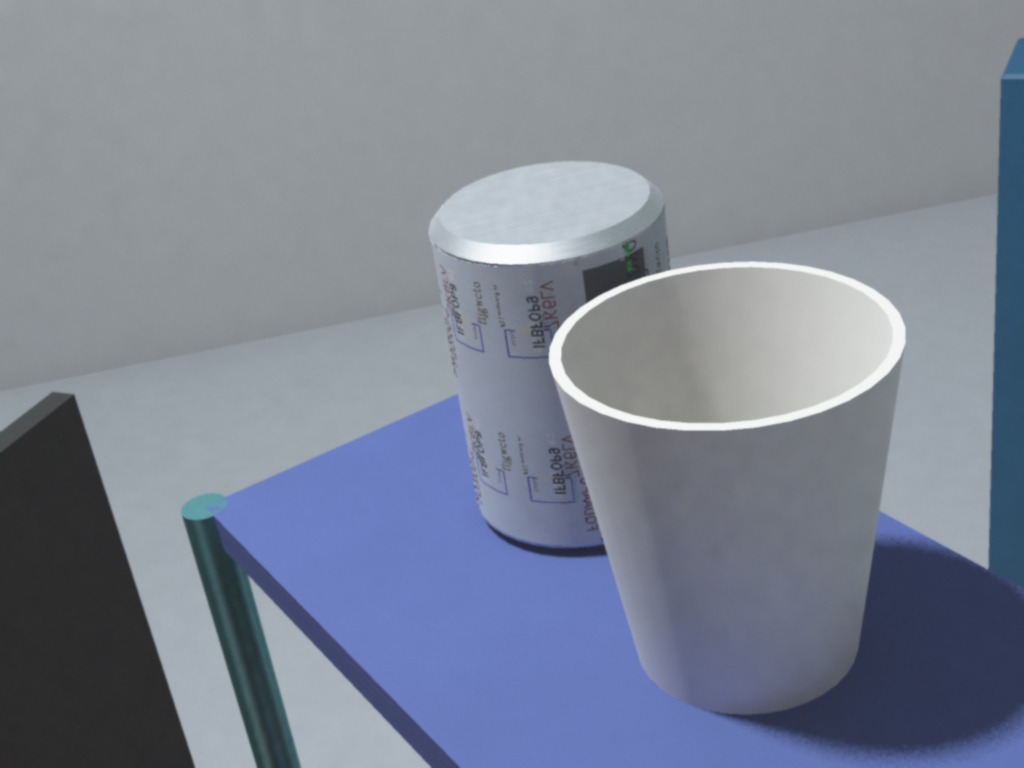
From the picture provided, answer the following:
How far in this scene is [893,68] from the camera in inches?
162.03

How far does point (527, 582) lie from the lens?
469 millimetres

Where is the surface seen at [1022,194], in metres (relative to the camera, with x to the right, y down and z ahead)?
(0.554, -0.205, 1.586)

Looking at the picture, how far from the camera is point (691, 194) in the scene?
4.19 metres

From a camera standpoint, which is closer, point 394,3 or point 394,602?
point 394,602

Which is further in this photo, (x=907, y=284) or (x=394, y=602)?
(x=907, y=284)

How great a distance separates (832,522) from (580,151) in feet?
12.37

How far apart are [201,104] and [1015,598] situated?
3.63 meters

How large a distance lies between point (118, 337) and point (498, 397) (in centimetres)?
380.8

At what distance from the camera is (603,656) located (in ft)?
1.42

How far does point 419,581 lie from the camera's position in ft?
1.56

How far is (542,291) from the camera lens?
430mm

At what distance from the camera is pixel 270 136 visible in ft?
12.82

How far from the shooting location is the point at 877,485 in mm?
379

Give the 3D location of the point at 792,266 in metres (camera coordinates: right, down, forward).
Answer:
(0.079, -0.033, 0.413)

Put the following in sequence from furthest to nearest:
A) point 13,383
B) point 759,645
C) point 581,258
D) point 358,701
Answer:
point 13,383 → point 358,701 → point 581,258 → point 759,645

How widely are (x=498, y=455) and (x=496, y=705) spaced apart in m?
0.09

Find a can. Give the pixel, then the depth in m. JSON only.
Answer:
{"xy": [512, 315], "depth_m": 0.436}
